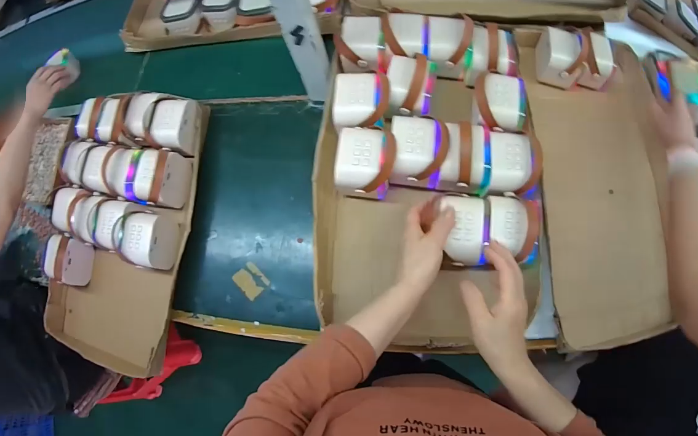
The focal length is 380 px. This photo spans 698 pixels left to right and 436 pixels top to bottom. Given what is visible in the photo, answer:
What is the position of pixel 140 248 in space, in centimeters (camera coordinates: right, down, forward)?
(-32.8, 5.2, 53.3)

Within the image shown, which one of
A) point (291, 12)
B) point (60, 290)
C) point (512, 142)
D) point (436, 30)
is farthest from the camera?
point (60, 290)

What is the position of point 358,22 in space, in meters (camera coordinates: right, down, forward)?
(0.015, -0.307, 0.539)

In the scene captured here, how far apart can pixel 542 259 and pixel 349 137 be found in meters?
0.33

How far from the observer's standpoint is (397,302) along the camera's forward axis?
409 millimetres

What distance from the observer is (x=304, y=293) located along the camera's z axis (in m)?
0.59

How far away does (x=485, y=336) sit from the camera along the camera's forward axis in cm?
37.3

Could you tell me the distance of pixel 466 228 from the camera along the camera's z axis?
0.47 meters

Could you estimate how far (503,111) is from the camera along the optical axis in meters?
0.49

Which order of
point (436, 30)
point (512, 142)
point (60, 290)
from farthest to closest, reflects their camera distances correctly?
point (60, 290) → point (436, 30) → point (512, 142)

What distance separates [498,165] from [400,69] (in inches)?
7.78

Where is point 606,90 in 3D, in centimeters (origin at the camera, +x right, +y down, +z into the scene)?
(49.6, -23.5, 56.9)

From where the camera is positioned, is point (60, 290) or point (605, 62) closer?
point (605, 62)

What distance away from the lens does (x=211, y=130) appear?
2.150 ft

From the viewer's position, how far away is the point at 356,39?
530 millimetres

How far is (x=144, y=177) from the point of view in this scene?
55.7 cm

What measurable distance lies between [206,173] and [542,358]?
2.340 feet

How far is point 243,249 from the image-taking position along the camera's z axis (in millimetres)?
607

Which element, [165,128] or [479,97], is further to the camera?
[165,128]

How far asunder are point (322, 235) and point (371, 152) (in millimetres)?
140

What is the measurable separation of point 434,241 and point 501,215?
0.354 ft

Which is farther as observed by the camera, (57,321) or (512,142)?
(57,321)

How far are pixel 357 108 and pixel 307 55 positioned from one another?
11.1cm
